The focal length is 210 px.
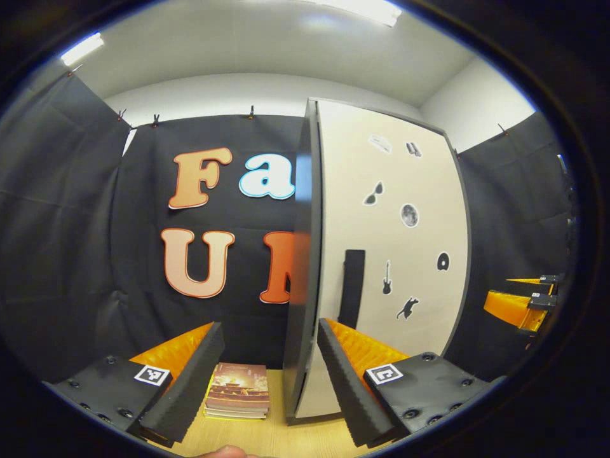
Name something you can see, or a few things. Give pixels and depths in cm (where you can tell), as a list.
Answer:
- counter (271, 438)
- cabinet (392, 254): 32.5 cm

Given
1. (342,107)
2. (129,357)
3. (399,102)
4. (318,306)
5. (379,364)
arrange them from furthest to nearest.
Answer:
(399,102), (129,357), (342,107), (318,306), (379,364)

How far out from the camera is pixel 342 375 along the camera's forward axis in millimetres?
76

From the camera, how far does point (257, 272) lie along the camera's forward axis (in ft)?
2.326

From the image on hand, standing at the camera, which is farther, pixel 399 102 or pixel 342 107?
pixel 399 102

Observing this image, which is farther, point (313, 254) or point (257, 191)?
point (257, 191)

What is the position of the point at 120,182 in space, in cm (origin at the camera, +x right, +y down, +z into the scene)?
(-81.5, -24.7, 60.6)

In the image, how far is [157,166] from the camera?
27.95 inches

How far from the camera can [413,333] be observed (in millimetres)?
318

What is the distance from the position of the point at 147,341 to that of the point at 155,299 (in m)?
0.263

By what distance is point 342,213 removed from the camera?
321mm

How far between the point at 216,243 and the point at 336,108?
2.073ft

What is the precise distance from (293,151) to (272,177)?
0.183 metres

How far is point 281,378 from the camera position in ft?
1.923

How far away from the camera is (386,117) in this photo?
1.236 ft

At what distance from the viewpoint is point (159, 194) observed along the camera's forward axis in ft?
2.285

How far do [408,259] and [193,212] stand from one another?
2.448 ft

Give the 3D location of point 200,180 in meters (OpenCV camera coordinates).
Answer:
(-0.429, -0.236, 0.744)
